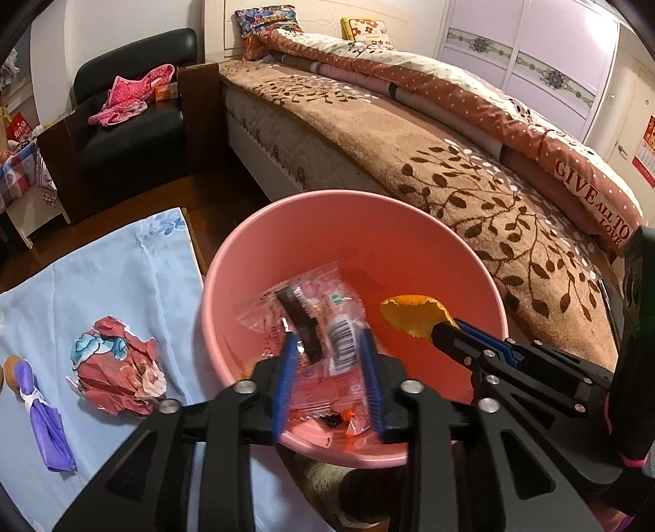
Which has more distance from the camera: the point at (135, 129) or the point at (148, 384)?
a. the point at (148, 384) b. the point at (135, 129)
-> b.
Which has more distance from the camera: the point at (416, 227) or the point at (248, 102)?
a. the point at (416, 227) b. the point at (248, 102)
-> b.
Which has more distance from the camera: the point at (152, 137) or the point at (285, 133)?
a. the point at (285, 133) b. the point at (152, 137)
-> b.
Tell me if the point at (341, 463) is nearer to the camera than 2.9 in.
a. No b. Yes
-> a.
